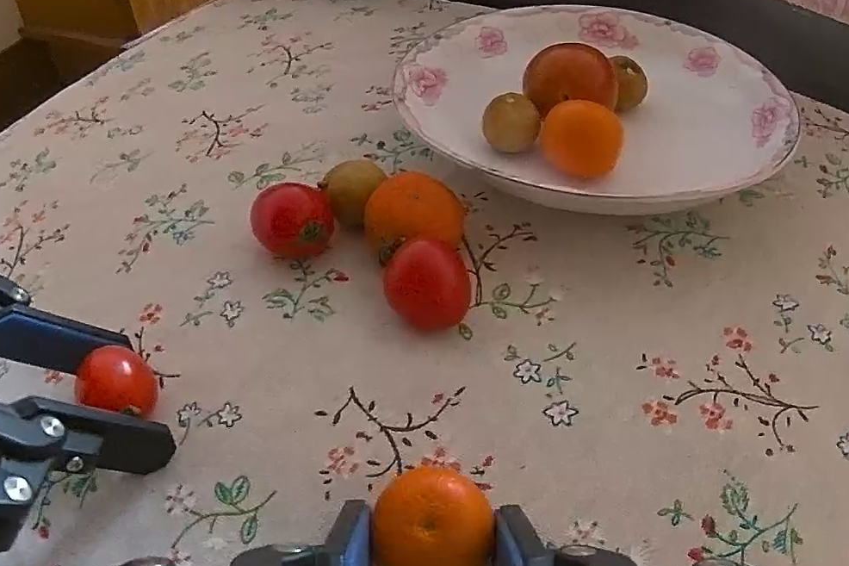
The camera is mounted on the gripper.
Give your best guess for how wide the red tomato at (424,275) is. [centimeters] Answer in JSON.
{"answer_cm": 3.0}

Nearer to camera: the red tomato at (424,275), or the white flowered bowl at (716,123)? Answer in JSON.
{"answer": "red tomato"}

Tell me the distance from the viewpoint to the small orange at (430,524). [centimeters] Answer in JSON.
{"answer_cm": 13.3}

